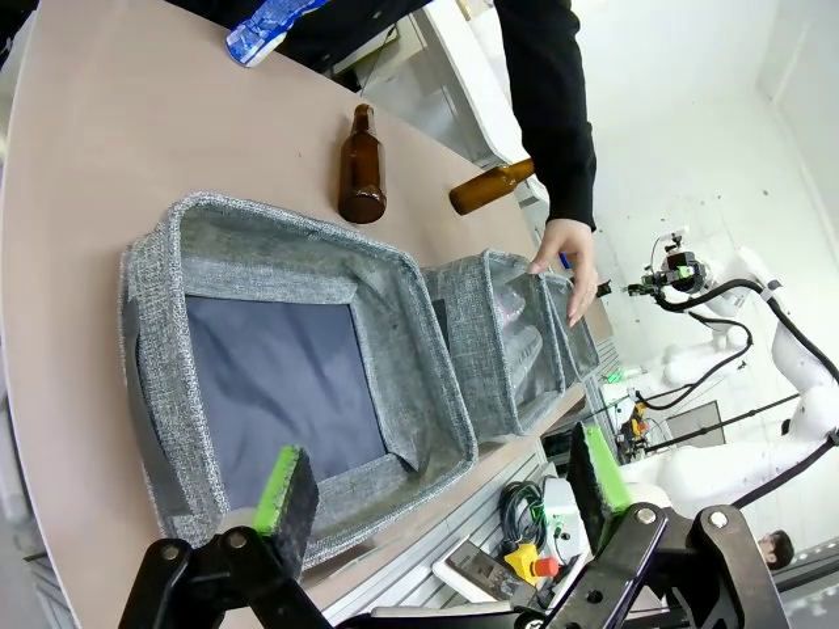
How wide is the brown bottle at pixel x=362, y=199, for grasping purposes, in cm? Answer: ~4.9 centimetres
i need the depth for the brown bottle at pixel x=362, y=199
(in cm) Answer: ~50.9 centimetres
